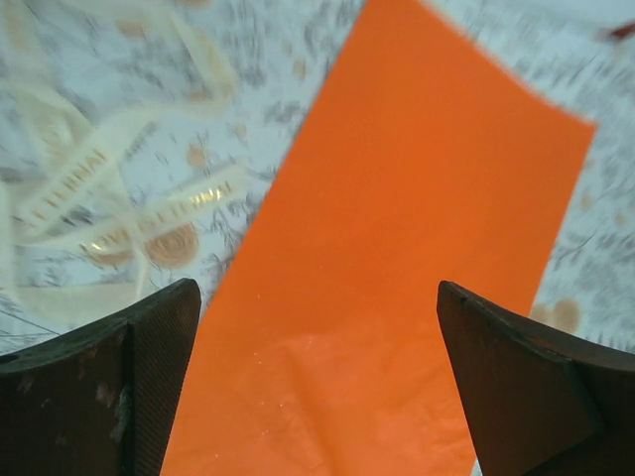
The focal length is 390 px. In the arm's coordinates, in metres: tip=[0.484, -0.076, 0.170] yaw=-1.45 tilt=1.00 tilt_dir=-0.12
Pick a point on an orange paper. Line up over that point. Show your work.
Orange paper: pixel (429, 173)
Where the gripper would land: (246, 279)
Error right in the image ≈ 0.168 m
Error up in the image ≈ 0.098 m
Image right, in the arm's axes = (cos(yaw), sin(yaw)) = (cos(-1.45), sin(-1.45)) = (0.121, -0.993)
Image up, in the arm's axes = (-sin(yaw), cos(yaw)) = (0.993, 0.121)
Move = error right × image right + error up × image up = 0.168 × (0.121, -0.993) + 0.098 × (0.993, 0.121) = (0.118, -0.155) m
Target = tip + move = (0.484, -0.076) + (0.118, -0.155) = (0.602, -0.231) m
Length of the move = √(0.118² + (-0.155)²) = 0.195 m
Lined up before the move (within 0.02 m)? 0.195 ≥ 0.02, so no
